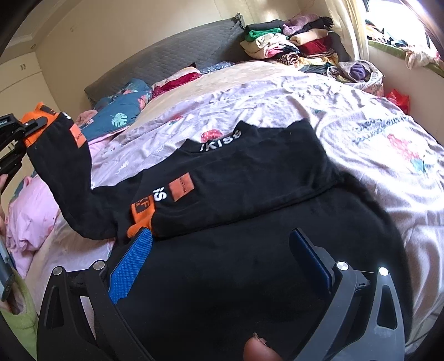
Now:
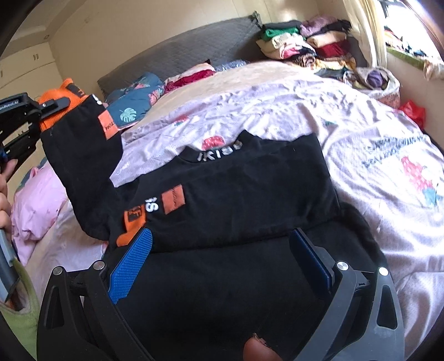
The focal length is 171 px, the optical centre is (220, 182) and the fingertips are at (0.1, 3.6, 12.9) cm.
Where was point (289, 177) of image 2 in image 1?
[290, 156]
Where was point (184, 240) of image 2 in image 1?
[199, 219]
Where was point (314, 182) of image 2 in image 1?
[313, 158]
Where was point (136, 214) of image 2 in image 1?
[144, 205]
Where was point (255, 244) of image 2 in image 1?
[269, 214]
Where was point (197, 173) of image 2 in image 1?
[202, 161]
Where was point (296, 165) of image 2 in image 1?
[294, 145]
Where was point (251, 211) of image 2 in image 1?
[260, 187]
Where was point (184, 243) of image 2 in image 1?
[199, 222]
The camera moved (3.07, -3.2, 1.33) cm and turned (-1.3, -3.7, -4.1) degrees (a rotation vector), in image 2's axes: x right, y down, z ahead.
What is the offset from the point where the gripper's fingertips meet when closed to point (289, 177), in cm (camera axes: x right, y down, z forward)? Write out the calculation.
Same point in image 1: (290, 156)
Lens distortion: too large to triangulate
Depth by eye ~ 23.4 cm
Right of the camera ~ 10.0 cm
Down from the camera ~ -0.6 cm
From the fingertips = (right, down, depth) - fingertips = (10.0, -0.6, 23.4) - (0.1, 3.6, 12.9) = (9.9, -4.2, 10.5) cm
Is that point where the fingertips would close? no
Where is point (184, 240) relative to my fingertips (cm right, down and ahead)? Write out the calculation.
Same point in image 1: (199, 219)
Lens distortion: too large to triangulate
Depth by eye ~ 20.3 cm
Right of the camera ~ -4.6 cm
Down from the camera ~ 7.3 cm
From the fingertips = (right, down, depth) - fingertips = (-4.6, 7.3, 20.3) - (0.1, 3.6, 12.9) = (-4.7, 3.7, 7.4) cm
Is that point where the fingertips would close? no
